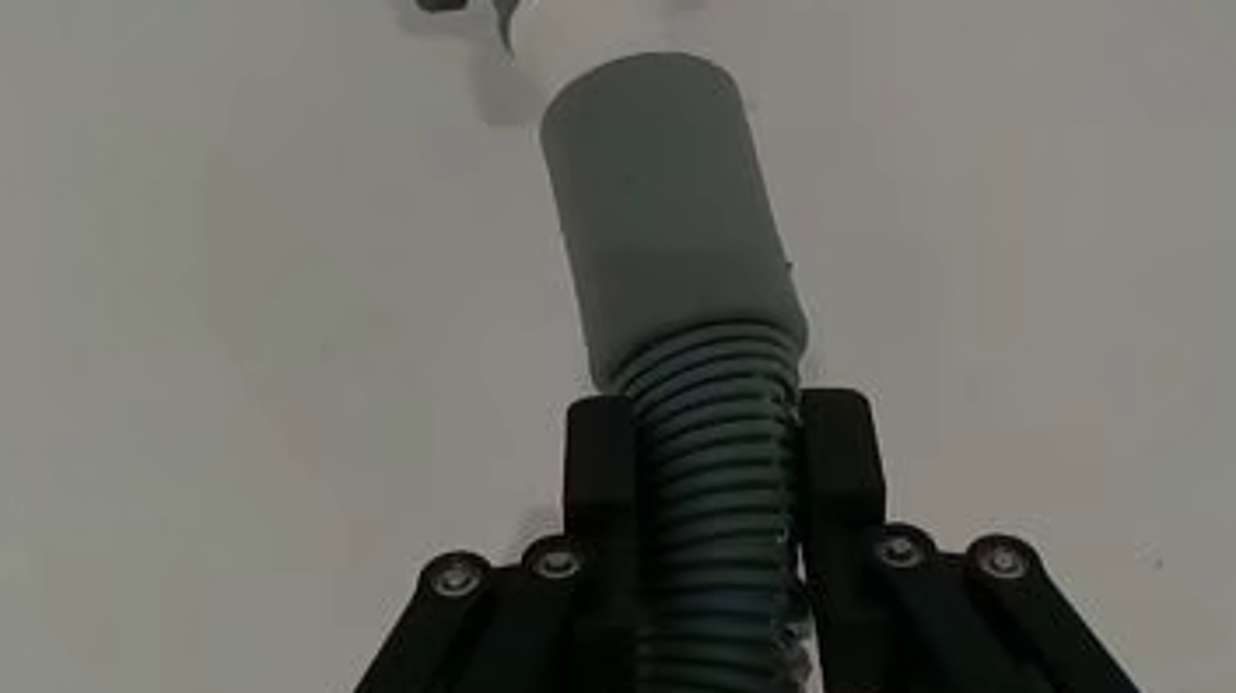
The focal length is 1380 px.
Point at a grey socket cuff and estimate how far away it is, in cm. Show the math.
Location: (646, 141)
Endpoints: (566, 234), (764, 192)
Size in the image = sqrt((764 - 566)^2 + (234 - 192)^2) = 202 px
Actual size ≈ 2.7 cm
Distance = focal length * actual size / size in the image = 1380 * 2.7 / 202 = 18.4 cm
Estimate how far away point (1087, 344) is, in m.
0.347
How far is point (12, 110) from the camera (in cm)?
33.5
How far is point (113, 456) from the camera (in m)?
0.297
